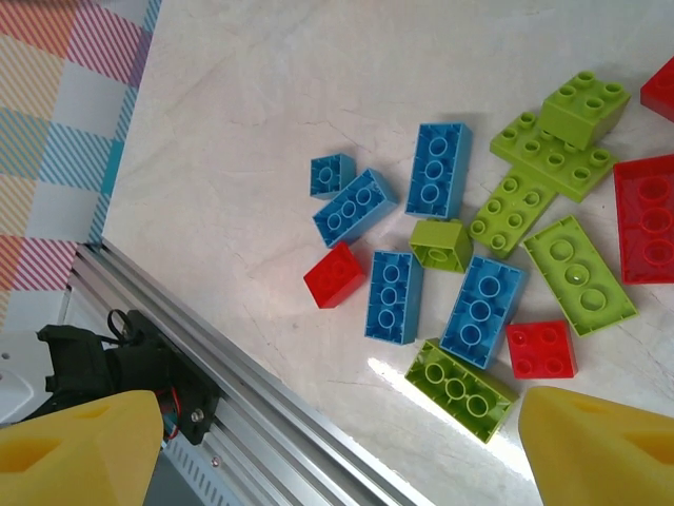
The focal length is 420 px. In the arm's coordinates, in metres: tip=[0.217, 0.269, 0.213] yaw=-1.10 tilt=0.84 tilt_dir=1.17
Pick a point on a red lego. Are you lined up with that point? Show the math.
Red lego: at (541, 348)
Going straight down, the gripper lands at: (520, 350)
Error right in the picture ≈ 0.011 m
Error up in the picture ≈ 0.001 m
Picture right, in the arm's axes = (cos(yaw), sin(yaw)) = (cos(-1.10), sin(-1.10)) = (0.454, -0.891)
Picture up, in the arm's axes = (-sin(yaw), cos(yaw)) = (0.891, 0.454)
Move = error right × picture right + error up × picture up = 0.011 × (0.454, -0.891) + 0.001 × (0.891, 0.454) = (0.006, -0.009) m
New position = tip + move = (0.217, 0.269) + (0.006, -0.009) = (0.223, 0.260) m
Distance to move = √(0.006² + (-0.009)²) = 0.011 m
Lined up (within 0.02 m)? 0.011 < 0.02, so yes
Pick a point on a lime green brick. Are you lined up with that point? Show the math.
Lime green brick: at (471, 395)
Going straight down, the gripper lands at: (520, 350)
Error right in the picture ≈ -0.030 m
Error up in the picture ≈ -0.028 m
Picture right, in the arm's axes = (cos(yaw), sin(yaw)) = (cos(-1.10), sin(-1.10)) = (0.454, -0.891)
Picture up, in the arm's axes = (-sin(yaw), cos(yaw)) = (0.891, 0.454)
Move = error right × picture right + error up × picture up = -0.030 × (0.454, -0.891) + (-0.028) × (0.891, 0.454) = (-0.039, 0.014) m
New position = tip + move = (0.217, 0.269) + (-0.039, 0.014) = (0.178, 0.283) m
Distance to move = √((-0.039)² + 0.014²) = 0.041 m
Lined up (within 0.02 m)? 0.041 ≥ 0.02, so no
